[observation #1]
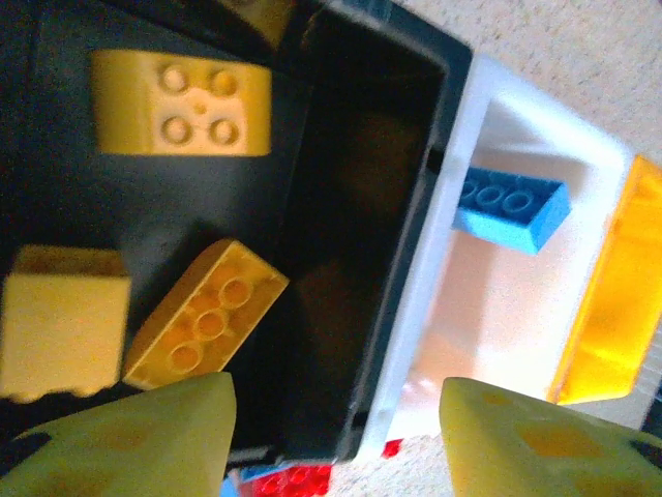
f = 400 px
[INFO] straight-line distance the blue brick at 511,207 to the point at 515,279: 4.5 centimeters
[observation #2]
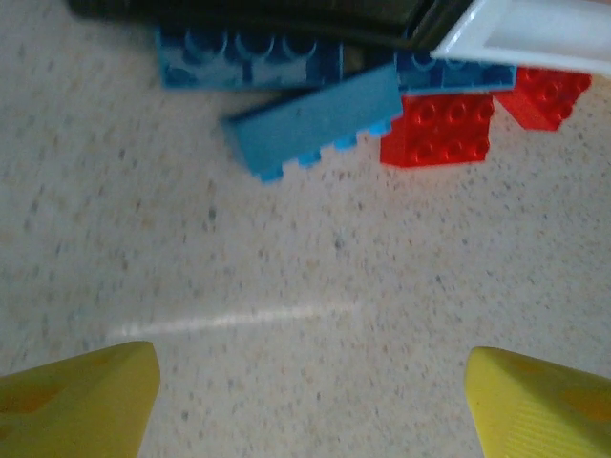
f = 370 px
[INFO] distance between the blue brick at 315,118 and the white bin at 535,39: 9.4 centimeters
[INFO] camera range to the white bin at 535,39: 14.4 centimeters
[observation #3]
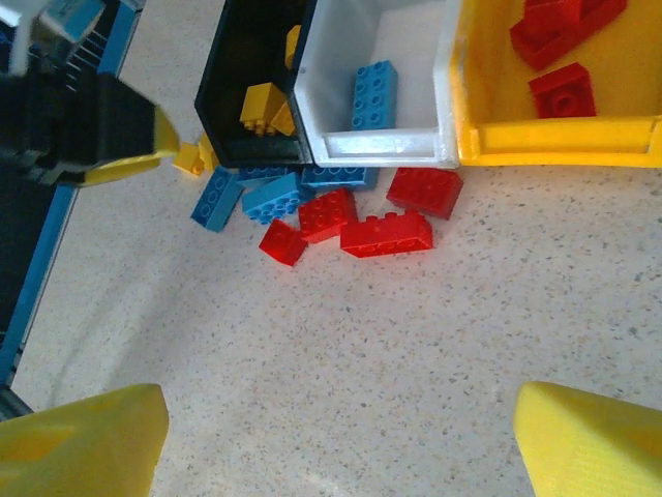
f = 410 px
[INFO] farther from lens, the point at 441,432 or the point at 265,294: the point at 265,294
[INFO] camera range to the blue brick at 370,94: 34.4 centimeters
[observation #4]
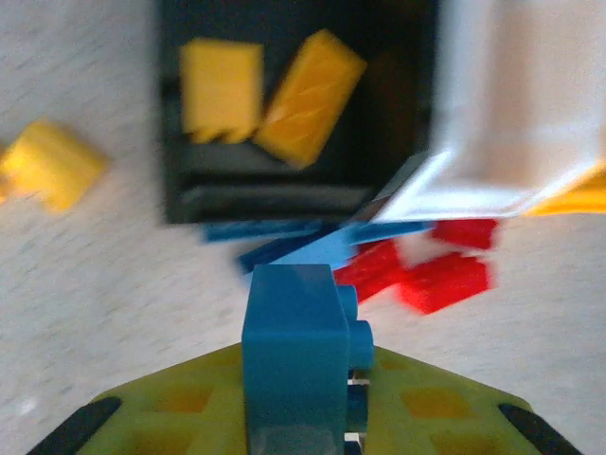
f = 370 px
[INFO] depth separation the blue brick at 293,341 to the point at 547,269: 27.0 centimeters
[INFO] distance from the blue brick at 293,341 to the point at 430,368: 3.2 centimeters
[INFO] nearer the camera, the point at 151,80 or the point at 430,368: the point at 430,368
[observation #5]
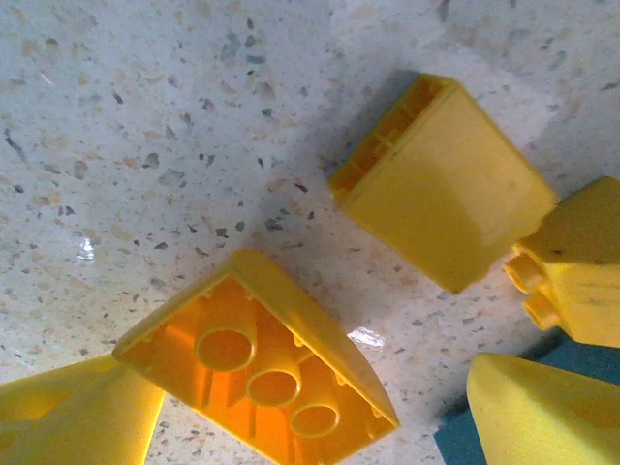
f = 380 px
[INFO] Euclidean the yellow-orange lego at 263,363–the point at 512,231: 6.0 centimeters
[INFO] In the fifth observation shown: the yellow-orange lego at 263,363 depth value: 7.6 centimeters
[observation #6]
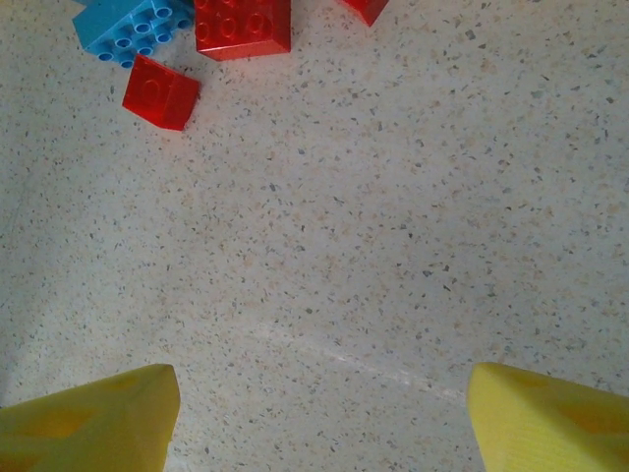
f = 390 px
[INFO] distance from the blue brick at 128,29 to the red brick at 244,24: 7.4 centimeters
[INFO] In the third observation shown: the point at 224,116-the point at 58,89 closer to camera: the point at 58,89
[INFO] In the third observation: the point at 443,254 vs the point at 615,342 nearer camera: the point at 615,342
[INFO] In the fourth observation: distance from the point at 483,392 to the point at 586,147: 21.4 centimeters
